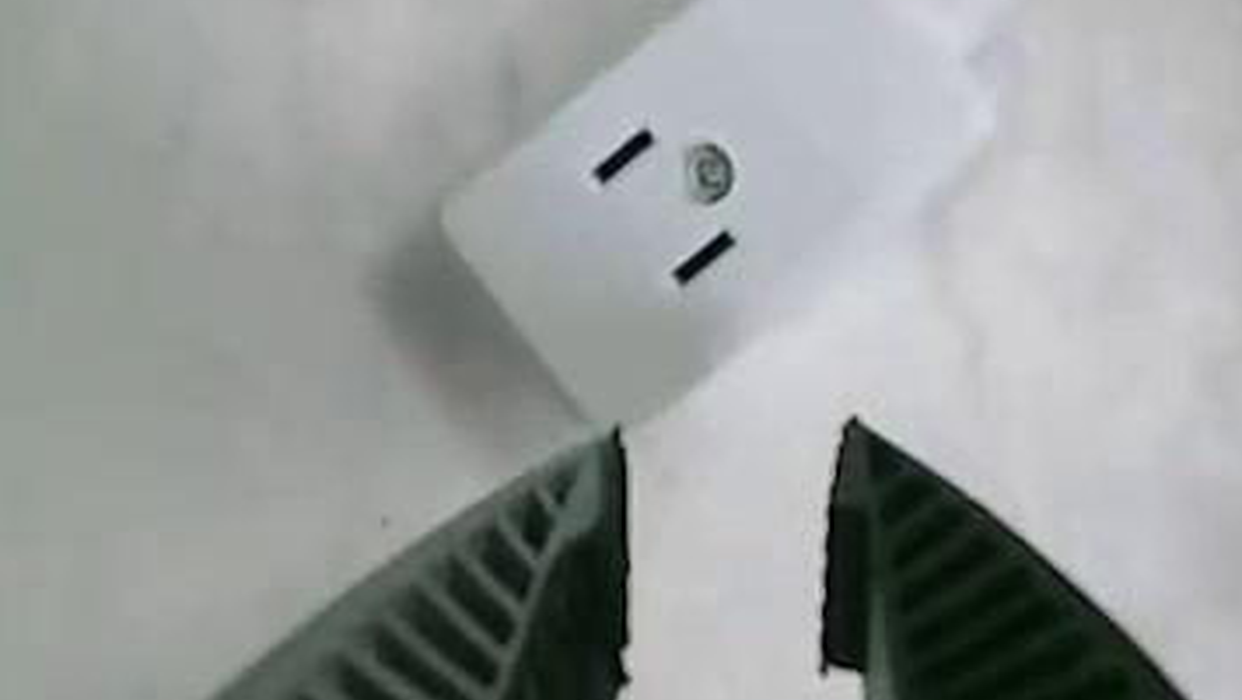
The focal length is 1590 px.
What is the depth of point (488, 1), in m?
0.148
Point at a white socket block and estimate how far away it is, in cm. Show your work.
Location: (781, 127)
Edges: (661, 28), (841, 260)
Apparent size = sqrt((841 - 661)^2 + (260 - 28)^2) = 294 px
Physical size: about 2.4 cm
Distance = focal length * physical size / apparent size = 1590 * 2.4 / 294 = 13.0 cm
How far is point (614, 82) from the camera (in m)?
0.130
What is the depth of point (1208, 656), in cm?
14.6
